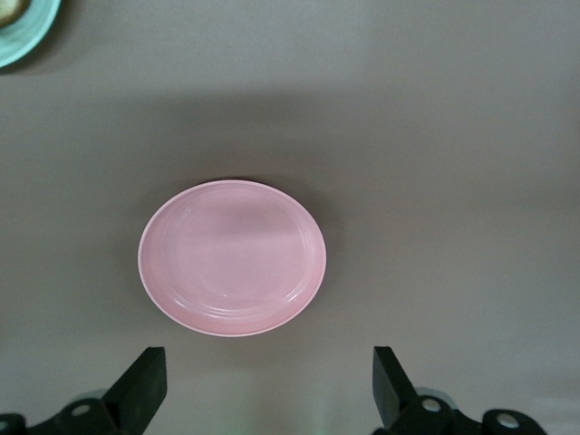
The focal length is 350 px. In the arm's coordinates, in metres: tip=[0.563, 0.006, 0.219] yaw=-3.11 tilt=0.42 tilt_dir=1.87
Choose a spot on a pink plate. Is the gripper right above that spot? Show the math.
Pink plate: at (232, 253)
Going straight down, the gripper lands at: (256, 184)
Offset right in the image ≈ -0.033 m
Offset up in the image ≈ -0.083 m
Image right, in the arm's axes = (cos(yaw), sin(yaw)) = (cos(-3.11), sin(-3.11)) = (-1.000, -0.032)
Image up, in the arm's axes = (-sin(yaw), cos(yaw)) = (0.032, -1.000)
Move = offset right × image right + offset up × image up = -0.033 × (-1.000, -0.032) + (-0.083) × (0.032, -1.000) = (0.030, 0.084) m
Target = tip + move = (0.563, 0.006) + (0.030, 0.084) = (0.593, 0.090) m
Length of the move = √(0.030² + 0.084²) = 0.089 m
Lined up (within 0.02 m)? 0.089 ≥ 0.02, so no
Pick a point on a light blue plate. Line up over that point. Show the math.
Light blue plate: at (21, 36)
Going straight down, the gripper lands at: (256, 184)
Offset right in the image ≈ -0.175 m
Offset up in the image ≈ 0.135 m
Image right, in the arm's axes = (cos(yaw), sin(yaw)) = (cos(-3.11), sin(-3.11)) = (-1.000, -0.032)
Image up, in the arm's axes = (-sin(yaw), cos(yaw)) = (0.032, -1.000)
Move = offset right × image right + offset up × image up = -0.175 × (-1.000, -0.032) + 0.135 × (0.032, -1.000) = (0.179, -0.129) m
Target = tip + move = (0.563, 0.006) + (0.179, -0.129) = (0.742, -0.123) m
Length of the move = √(0.179² + (-0.129)²) = 0.221 m
Lined up before the move (within 0.02 m)? 0.221 ≥ 0.02, so no
